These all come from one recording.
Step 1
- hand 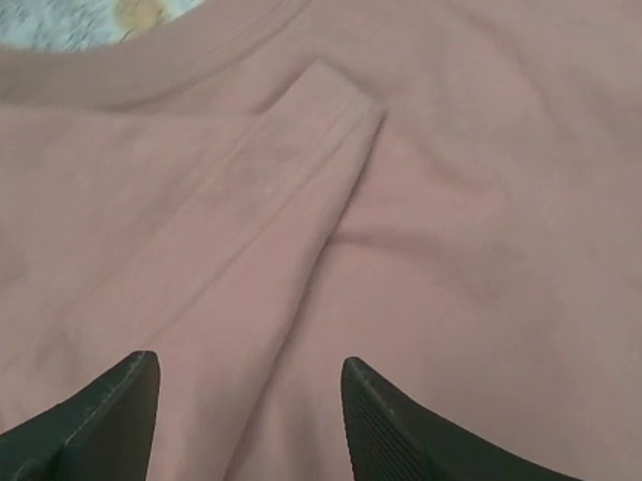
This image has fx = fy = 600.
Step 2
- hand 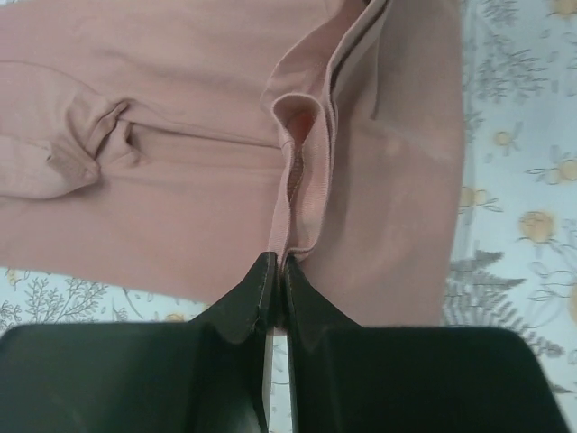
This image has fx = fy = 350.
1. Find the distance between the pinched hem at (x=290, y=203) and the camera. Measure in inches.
6.2 inches
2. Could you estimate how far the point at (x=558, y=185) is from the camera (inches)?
8.2 inches
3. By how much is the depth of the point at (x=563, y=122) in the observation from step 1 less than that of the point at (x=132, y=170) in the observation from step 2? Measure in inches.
2.5 inches
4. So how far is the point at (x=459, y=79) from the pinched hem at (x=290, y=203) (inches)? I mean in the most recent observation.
5.8 inches
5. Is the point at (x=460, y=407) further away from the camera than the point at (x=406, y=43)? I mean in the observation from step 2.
Nope
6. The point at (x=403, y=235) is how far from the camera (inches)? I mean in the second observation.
8.0 inches
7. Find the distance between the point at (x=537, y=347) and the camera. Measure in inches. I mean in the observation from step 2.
8.1 inches
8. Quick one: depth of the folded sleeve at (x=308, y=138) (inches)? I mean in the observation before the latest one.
8.7 inches
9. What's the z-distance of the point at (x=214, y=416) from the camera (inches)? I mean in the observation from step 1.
7.9 inches
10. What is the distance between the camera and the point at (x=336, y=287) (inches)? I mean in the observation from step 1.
8.2 inches
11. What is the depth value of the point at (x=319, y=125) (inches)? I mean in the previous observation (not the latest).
8.7 inches
